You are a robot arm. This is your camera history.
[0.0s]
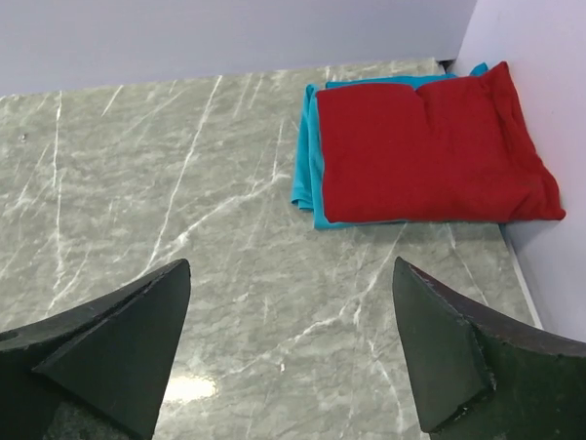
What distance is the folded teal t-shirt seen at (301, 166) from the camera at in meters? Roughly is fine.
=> 0.47 meters.
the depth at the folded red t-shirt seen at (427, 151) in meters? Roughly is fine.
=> 0.40 meters.
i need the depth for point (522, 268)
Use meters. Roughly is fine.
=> 0.45 meters.
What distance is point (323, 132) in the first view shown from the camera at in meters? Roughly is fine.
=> 0.44 meters.
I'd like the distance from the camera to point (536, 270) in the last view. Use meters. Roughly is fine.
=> 0.42 meters.
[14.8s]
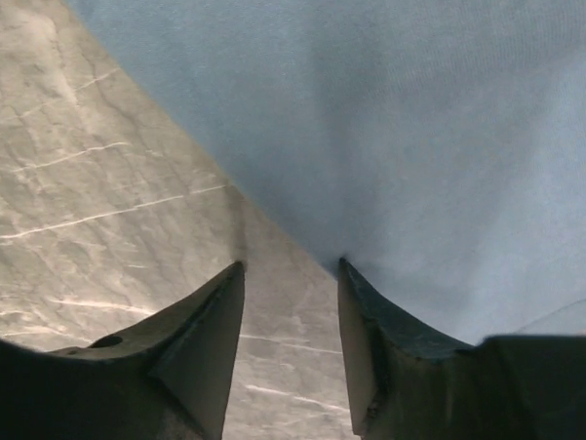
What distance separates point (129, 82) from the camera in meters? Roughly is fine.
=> 0.11 meters.
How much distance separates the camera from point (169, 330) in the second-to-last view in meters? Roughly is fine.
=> 0.13 meters.
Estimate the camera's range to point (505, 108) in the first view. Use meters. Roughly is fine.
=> 0.43 meters.
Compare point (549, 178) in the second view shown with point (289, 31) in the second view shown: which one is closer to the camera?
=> Point (289, 31) in the second view shown.
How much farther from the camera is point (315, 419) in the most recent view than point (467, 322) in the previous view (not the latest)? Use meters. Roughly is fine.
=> 0.15 meters.
